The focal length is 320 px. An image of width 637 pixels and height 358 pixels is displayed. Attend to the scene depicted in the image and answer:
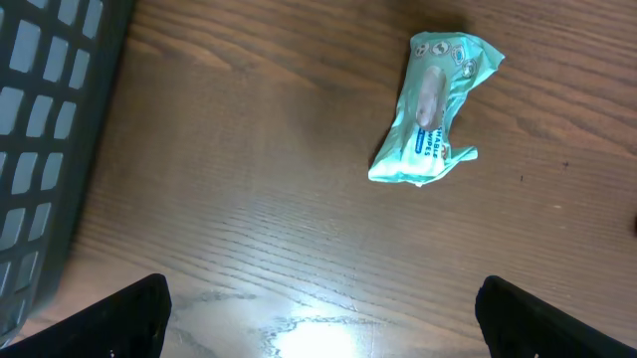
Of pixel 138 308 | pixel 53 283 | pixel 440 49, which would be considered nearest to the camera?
pixel 138 308

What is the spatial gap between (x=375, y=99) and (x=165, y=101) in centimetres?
17.5

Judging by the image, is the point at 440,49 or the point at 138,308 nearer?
the point at 138,308

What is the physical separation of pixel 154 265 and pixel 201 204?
0.067 metres

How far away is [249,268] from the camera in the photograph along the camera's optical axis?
0.274 meters

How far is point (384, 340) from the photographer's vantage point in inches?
10.86

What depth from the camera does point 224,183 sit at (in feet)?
0.890

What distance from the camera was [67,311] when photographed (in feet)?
0.913

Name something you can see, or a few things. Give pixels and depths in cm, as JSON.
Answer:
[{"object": "green wipes packet", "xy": [433, 109], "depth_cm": 22.6}]

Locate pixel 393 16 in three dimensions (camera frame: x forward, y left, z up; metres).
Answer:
(0.264, -0.060, 0.134)

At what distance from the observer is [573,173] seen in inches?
10.58

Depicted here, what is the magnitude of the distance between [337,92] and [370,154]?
0.189 ft

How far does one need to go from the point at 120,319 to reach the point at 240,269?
20.4cm

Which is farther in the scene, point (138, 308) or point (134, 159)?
point (134, 159)

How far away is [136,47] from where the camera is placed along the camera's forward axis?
26.7 cm

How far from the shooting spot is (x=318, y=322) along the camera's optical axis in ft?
0.905

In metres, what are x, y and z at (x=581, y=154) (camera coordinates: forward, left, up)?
(0.268, -0.219, 0.021)

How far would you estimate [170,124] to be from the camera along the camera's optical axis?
27.0cm
